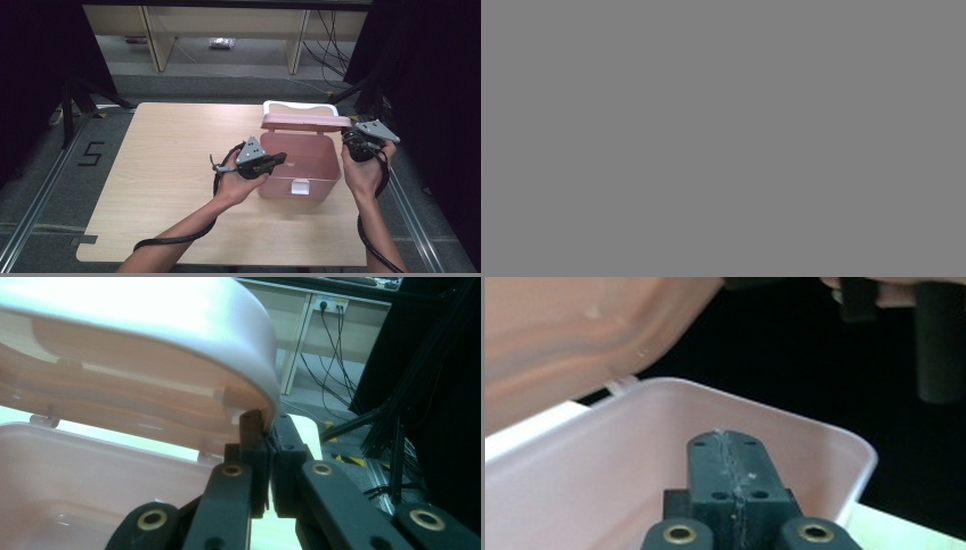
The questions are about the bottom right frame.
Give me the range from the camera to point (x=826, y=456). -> 10.4 inches from the camera.
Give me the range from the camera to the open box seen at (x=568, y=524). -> 10.0 inches from the camera.
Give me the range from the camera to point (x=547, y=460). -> 8.8 inches from the camera.
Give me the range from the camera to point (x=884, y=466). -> 30.3 inches from the camera.
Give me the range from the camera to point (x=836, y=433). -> 10.1 inches from the camera.
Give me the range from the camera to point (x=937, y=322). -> 8.5 inches from the camera.
